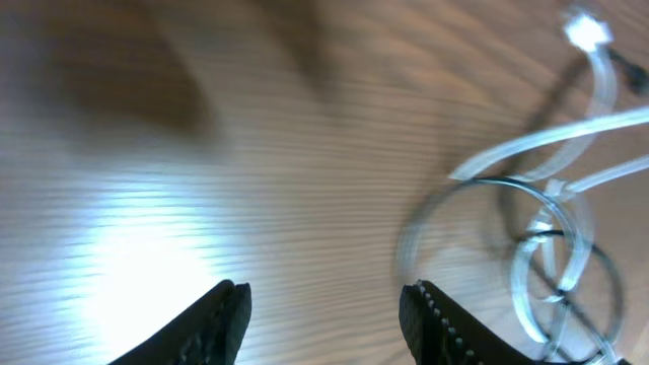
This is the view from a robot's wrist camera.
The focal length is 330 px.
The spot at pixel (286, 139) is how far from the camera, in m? The spot at pixel (286, 139) sits 0.140 m from the camera.
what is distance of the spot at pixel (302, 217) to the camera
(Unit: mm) The range from the camera to the spot at pixel (302, 217) is 160 mm.
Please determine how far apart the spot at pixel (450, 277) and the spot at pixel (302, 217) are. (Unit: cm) The distance of the spot at pixel (450, 277) from the spot at pixel (302, 217) is about 14.7 cm.
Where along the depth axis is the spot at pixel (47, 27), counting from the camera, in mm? Measured from the camera, the spot at pixel (47, 27) is 92 mm away.
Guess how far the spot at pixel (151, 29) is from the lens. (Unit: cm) The distance between the lens and the spot at pixel (151, 29) is 10.4 cm.
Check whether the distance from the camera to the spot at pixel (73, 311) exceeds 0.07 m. Yes
